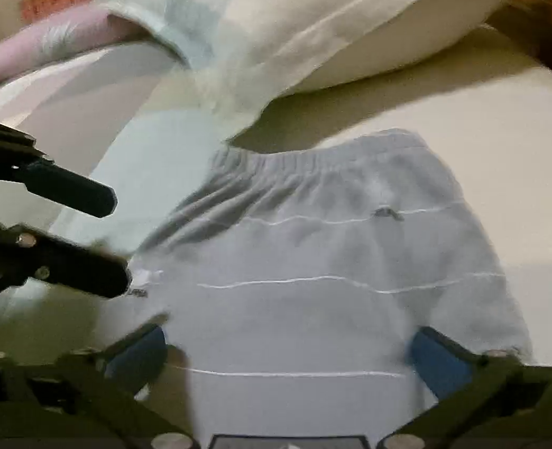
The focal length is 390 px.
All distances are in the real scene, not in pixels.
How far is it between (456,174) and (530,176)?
54mm

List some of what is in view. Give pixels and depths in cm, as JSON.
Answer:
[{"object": "pillow", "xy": [303, 7], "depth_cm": 27.0}, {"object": "grey shorts", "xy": [330, 256], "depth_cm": 18.8}]

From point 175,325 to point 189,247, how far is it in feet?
0.151

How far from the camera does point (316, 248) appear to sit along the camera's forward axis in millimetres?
193

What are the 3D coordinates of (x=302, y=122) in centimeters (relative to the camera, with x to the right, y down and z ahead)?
(2.1, -8.1, 30.9)

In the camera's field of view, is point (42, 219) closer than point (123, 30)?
Yes

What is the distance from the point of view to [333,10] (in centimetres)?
27.1

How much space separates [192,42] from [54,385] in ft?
1.221

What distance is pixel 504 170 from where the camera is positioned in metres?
0.230

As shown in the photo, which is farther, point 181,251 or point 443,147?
point 443,147

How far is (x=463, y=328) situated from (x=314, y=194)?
106 mm

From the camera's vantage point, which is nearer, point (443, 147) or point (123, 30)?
point (443, 147)

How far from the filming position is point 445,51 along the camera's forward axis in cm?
40.5

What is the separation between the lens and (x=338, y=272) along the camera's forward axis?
18.2 centimetres

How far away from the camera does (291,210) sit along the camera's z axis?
21.1cm

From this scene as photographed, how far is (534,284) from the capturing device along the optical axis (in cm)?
15.9

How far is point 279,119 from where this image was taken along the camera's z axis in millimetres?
318

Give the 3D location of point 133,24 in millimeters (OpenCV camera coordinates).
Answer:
(-299, -418, 713)
